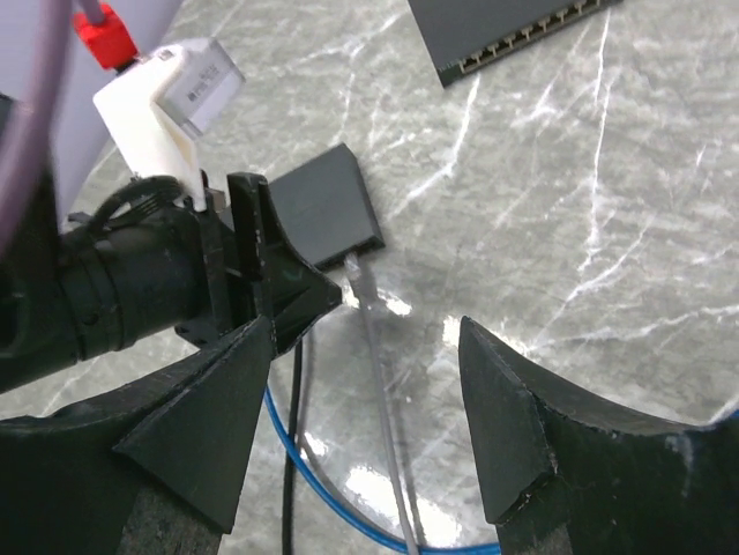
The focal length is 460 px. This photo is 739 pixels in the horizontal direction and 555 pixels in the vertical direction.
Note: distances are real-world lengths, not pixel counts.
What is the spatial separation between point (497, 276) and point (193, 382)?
278 millimetres

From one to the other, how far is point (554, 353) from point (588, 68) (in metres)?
0.23

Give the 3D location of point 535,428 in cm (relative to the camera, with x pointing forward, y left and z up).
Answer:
(7.5, -2.6, -2.5)

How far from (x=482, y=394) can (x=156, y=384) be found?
74 millimetres

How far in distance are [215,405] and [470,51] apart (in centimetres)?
37.0

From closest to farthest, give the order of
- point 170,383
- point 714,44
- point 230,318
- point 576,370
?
point 170,383
point 230,318
point 576,370
point 714,44

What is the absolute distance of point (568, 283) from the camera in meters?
0.32

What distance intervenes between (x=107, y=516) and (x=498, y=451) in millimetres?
73

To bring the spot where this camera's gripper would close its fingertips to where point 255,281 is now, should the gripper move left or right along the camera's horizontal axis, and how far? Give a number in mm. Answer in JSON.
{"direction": "left", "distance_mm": 56}

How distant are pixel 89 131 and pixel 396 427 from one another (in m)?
0.58

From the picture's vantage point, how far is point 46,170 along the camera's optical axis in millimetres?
139

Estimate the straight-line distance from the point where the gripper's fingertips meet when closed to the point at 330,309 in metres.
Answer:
0.15

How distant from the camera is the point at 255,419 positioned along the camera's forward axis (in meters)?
0.13

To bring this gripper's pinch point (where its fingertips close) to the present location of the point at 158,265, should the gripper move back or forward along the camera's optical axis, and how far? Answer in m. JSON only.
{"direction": "forward", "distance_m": 0.060}

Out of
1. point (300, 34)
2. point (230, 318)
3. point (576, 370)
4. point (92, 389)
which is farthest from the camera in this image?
point (300, 34)

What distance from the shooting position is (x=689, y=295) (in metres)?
0.29

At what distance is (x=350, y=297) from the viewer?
1.250 feet

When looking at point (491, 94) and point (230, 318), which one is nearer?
point (230, 318)

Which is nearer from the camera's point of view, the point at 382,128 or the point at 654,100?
the point at 654,100

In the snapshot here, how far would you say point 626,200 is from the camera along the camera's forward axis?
319mm

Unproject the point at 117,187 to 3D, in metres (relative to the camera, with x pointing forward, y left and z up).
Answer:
(0.553, 0.320, 0.107)

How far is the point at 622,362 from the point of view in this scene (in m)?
0.29

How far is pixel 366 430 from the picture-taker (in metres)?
0.34

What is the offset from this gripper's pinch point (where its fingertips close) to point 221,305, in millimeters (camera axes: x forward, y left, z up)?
(78, 73, 3)

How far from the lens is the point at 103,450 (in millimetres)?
61

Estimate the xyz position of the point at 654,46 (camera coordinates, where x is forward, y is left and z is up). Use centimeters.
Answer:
(34.6, -21.2, 17.5)

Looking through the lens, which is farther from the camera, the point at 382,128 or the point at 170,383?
the point at 382,128
